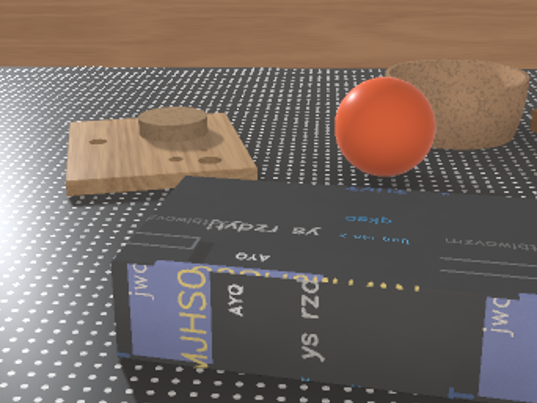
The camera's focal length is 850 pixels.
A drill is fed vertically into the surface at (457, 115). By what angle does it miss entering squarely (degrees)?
~83°.
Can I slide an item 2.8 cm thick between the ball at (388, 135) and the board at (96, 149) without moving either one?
Yep.
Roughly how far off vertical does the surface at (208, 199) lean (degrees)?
~90°.
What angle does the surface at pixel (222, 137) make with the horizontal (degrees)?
~0°.
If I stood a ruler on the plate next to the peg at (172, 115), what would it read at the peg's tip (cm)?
~1.3 cm.
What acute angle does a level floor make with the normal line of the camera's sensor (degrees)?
~22°.
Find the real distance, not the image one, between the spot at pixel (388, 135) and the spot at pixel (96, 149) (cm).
~21.0 cm.
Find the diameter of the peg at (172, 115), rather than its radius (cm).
~5.3 cm.
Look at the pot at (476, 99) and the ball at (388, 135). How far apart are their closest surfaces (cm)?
~3.2 cm.
